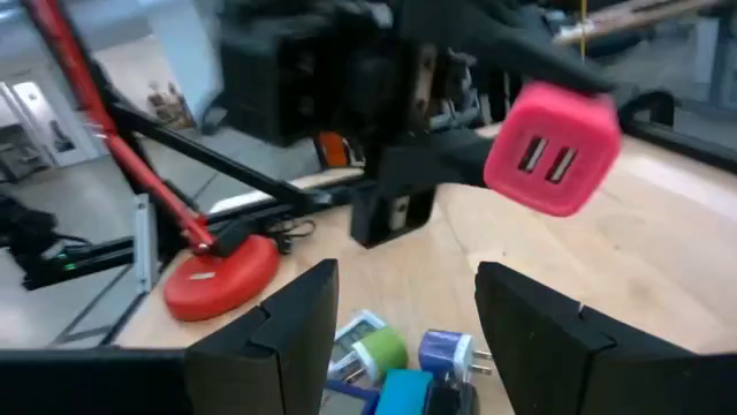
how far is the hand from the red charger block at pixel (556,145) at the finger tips The gap is 58 mm.
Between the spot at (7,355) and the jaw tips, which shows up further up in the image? The jaw tips are further up in the image.
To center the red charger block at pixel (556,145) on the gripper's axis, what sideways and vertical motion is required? It's 44 mm to the right and 35 mm up.
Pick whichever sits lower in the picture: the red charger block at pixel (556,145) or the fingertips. The fingertips are lower in the picture.
